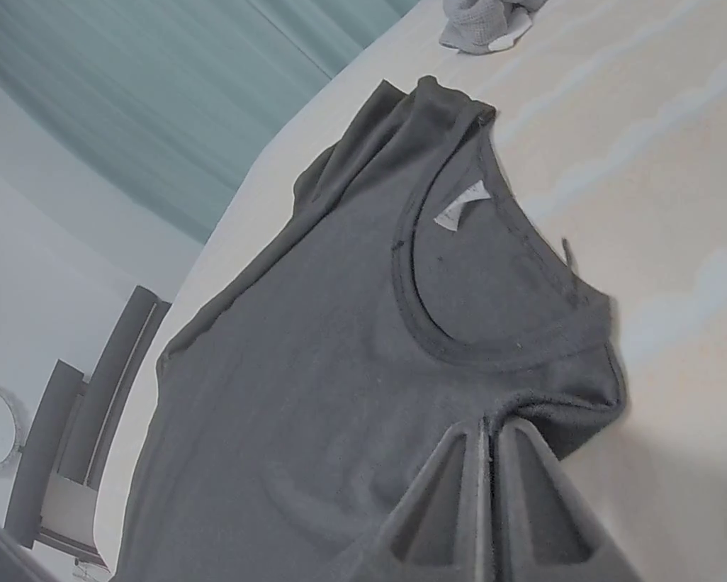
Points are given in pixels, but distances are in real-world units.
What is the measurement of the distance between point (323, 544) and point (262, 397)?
13.0 cm

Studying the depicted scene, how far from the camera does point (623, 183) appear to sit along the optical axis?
0.112 meters

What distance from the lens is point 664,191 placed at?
0.096 meters

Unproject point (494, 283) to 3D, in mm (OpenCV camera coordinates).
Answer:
(52, -2, 143)

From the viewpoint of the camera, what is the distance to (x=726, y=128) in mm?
80

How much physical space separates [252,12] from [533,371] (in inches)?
72.02

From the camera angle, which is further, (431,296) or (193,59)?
(193,59)

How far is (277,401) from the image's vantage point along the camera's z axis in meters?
0.248

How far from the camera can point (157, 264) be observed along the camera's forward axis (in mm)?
2431

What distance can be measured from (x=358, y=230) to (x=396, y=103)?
0.138 m

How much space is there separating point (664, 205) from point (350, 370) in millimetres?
165

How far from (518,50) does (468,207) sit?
173 mm

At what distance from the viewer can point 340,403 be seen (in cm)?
19.2

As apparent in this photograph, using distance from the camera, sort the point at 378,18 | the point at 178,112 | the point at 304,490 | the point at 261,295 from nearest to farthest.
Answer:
1. the point at 304,490
2. the point at 261,295
3. the point at 378,18
4. the point at 178,112

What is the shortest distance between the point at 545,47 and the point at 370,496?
0.970 ft

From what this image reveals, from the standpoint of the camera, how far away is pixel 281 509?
19.2 centimetres

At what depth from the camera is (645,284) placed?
0.092 metres

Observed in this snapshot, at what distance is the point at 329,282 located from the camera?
0.868 feet

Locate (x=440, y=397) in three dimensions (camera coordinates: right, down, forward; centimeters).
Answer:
(2.8, 4.2, 14.0)

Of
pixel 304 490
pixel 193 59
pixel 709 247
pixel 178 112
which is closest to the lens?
pixel 709 247

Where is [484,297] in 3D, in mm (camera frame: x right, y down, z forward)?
(48, 3, 144)

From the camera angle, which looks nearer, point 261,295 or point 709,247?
point 709,247
